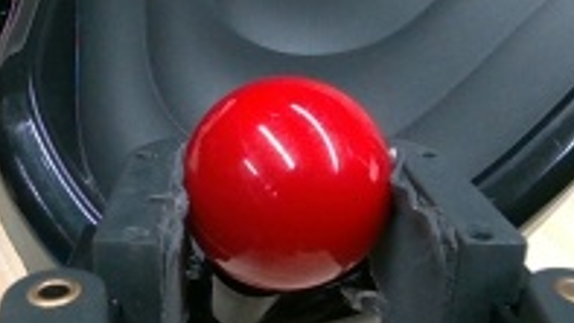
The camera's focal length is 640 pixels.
Q: What's the length of the vector from the red knob located at (287, 181) to the surface at (284, 94)? Reply in plain English.
A: The vector from the red knob located at (287, 181) to the surface at (284, 94) has a length of 0.5 inches.
Q: Tell me whether the red knob located at (287, 181) is closer to the camera than the surface at (351, 4). True or false?
A: True
Q: 11 inches: is the surface at (455, 65) farther than that from the camera? True or false?
A: False
